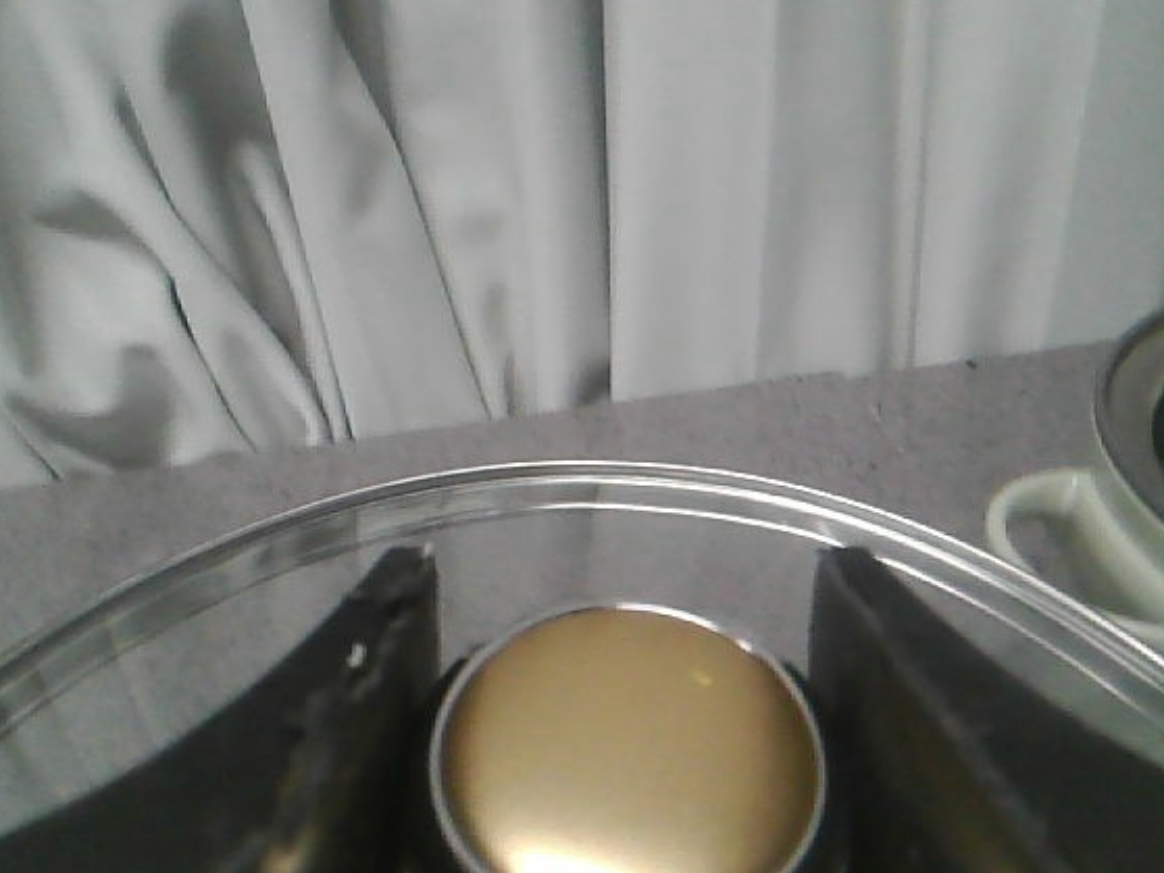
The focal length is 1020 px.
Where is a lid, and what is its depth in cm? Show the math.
Location: (625, 765)
Edge pixels: (432, 761), (823, 761)
Apparent size = 823 - 432 = 391 px
Real size ≈ 3.7 cm
Distance = focal length * real size / apparent size = 1020 * 3.7 / 391 = 9.7 cm
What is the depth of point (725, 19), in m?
0.498
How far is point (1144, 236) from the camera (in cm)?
59.3
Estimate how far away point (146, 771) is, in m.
0.071
